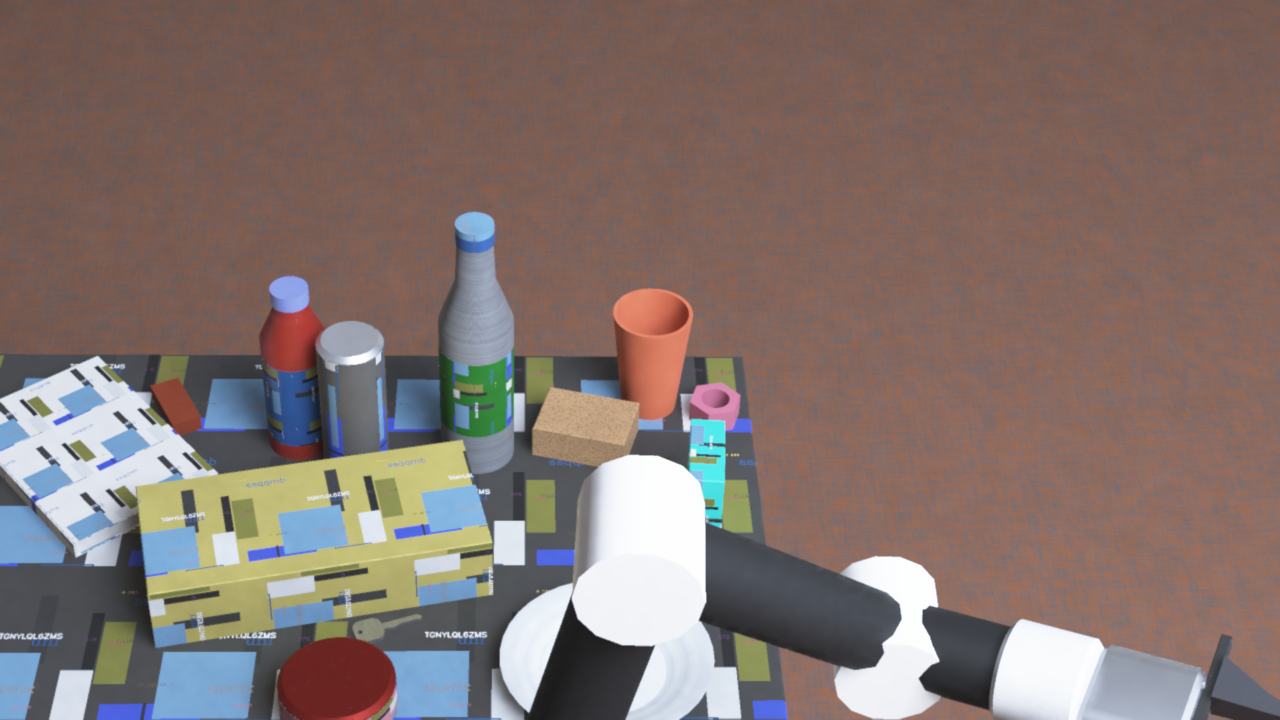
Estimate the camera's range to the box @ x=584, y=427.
1.74m.

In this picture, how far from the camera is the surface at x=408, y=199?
3.10m.

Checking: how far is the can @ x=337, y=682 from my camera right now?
1.50m.

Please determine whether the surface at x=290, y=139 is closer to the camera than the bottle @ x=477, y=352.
No.

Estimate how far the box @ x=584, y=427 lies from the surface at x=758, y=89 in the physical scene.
1.72m.

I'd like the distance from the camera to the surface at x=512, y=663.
1.55m.

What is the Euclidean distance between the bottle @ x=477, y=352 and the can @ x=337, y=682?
0.29m.

